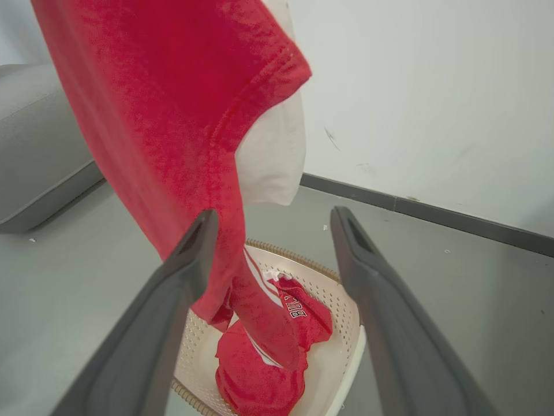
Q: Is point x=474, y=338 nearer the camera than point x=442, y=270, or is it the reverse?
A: point x=474, y=338
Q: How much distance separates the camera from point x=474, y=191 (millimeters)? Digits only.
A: 530
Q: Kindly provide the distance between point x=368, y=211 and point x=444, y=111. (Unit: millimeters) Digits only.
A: 305
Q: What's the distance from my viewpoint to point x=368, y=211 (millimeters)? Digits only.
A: 729
